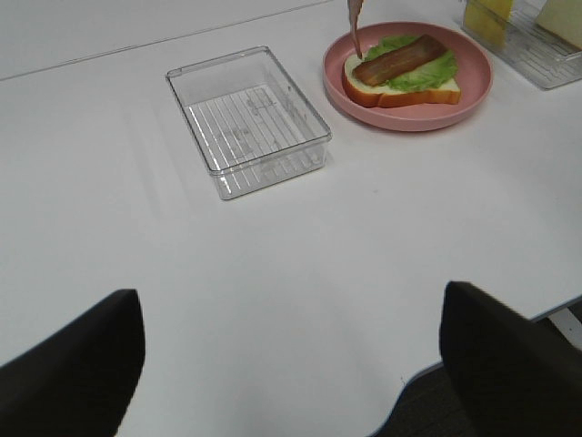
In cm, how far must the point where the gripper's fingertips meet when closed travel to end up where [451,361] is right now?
4.3

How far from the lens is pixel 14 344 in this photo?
0.37 m

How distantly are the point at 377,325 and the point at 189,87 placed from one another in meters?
0.37

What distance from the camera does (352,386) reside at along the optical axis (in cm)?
34.2

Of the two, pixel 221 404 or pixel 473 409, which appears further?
pixel 221 404

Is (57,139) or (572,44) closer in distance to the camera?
(57,139)

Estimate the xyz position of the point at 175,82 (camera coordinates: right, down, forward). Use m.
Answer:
(-0.138, -0.141, 0.549)

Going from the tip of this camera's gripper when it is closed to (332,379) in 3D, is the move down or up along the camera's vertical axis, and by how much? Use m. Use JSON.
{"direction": "down", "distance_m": 0.107}

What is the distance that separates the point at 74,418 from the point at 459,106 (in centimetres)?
54.5

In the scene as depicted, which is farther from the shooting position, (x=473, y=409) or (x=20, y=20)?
(x=20, y=20)

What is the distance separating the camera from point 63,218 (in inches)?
18.07

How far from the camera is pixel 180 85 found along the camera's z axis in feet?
1.82

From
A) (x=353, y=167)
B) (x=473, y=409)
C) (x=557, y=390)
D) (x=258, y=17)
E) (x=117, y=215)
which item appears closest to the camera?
(x=557, y=390)

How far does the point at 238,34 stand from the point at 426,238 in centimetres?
43.7

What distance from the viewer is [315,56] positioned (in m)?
0.64

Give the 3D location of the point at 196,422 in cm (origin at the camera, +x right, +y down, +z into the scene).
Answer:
(-6.7, 16.3, 32.9)

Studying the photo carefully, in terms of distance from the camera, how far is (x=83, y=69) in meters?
0.63

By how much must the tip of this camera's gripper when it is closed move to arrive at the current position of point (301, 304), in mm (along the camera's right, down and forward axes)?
(11, 60, 267)

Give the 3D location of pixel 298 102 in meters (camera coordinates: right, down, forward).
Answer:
(0.011, -0.110, 0.514)

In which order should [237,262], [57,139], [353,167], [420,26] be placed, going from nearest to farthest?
[237,262] < [353,167] < [57,139] < [420,26]

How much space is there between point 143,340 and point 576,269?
0.41m

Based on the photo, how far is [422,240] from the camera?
16.84 inches

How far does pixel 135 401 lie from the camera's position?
340 millimetres

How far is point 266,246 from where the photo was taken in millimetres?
429

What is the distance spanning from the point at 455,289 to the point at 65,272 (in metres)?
0.40

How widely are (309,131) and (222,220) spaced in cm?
14.9

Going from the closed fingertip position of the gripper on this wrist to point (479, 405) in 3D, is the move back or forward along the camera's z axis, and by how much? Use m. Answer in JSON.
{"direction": "back", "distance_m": 0.019}
